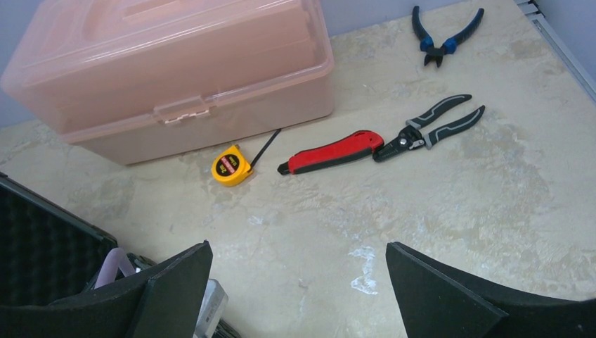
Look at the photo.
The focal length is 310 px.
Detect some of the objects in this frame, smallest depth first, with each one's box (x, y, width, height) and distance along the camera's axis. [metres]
- pink plastic toolbox: [1, 0, 333, 164]; 0.384 m
- black foam-lined case: [0, 173, 117, 133]; 0.392 m
- red utility knife: [278, 130, 106, 45]; 0.442 m
- yellow tape measure: [212, 129, 69, 58]; 0.475 m
- blue pliers: [412, 6, 72, 62]; 0.492 m

